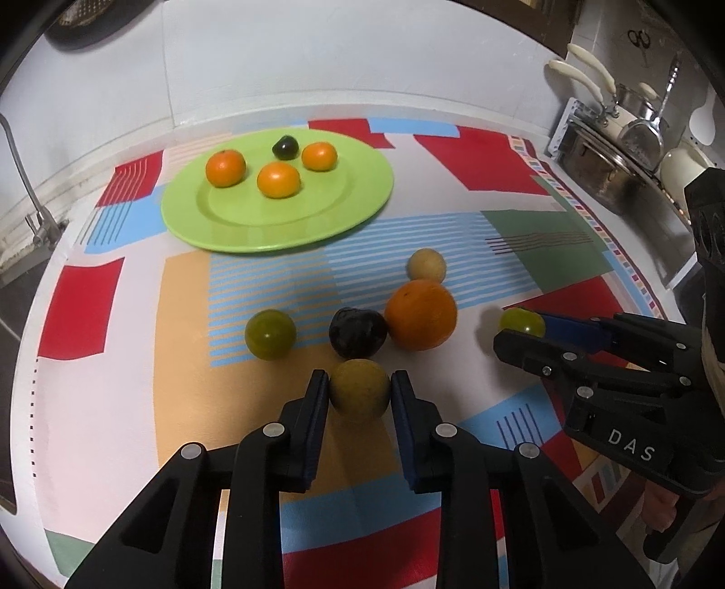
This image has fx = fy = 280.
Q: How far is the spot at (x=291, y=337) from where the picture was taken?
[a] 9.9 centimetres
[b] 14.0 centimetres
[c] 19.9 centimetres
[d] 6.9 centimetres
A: b
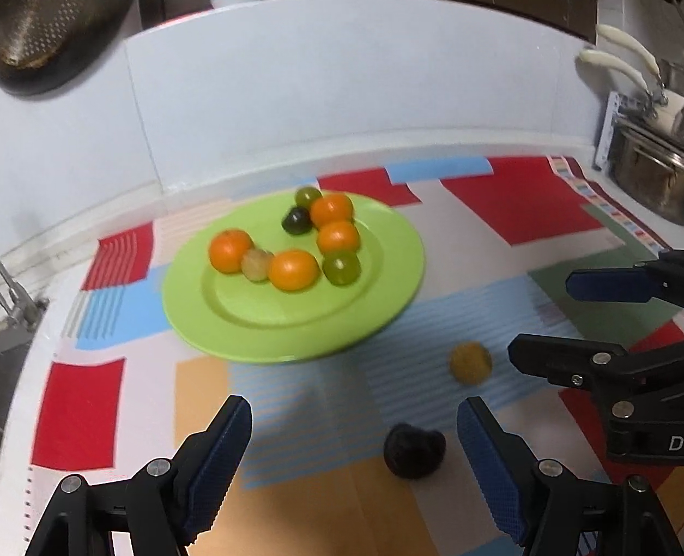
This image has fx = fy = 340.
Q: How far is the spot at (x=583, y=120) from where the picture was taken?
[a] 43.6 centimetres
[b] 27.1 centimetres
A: a
